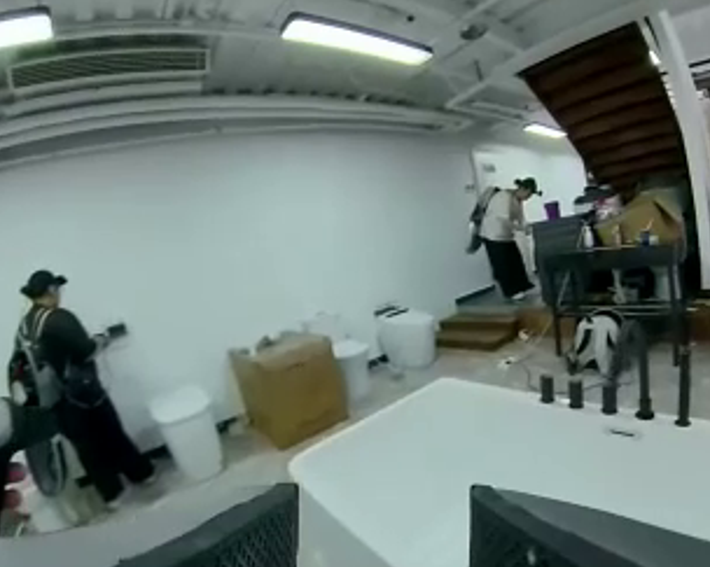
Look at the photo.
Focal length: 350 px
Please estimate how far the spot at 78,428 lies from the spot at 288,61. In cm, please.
315
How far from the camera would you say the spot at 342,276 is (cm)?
360
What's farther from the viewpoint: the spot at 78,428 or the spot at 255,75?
spot at 255,75
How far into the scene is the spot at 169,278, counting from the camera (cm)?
273
